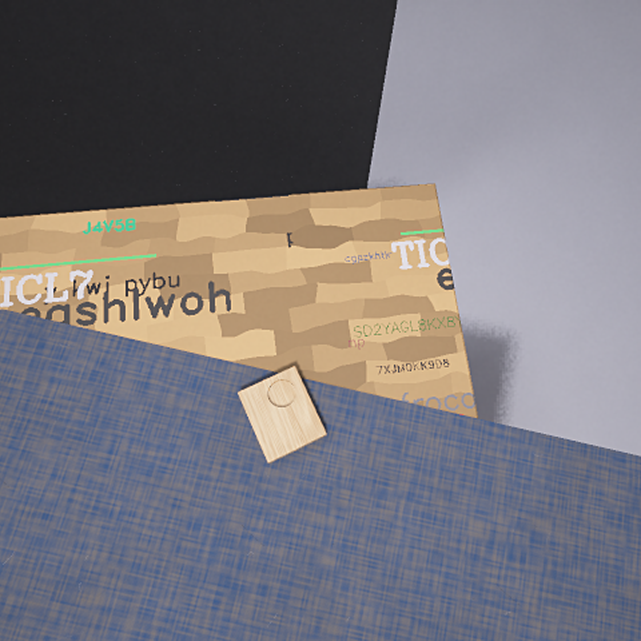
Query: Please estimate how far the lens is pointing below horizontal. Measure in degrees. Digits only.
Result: 74
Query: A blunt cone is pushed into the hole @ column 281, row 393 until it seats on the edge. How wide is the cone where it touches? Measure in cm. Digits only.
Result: 2.4
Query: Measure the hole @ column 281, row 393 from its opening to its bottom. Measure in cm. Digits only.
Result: 0.6
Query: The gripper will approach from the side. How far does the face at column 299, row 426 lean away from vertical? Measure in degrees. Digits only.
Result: 90
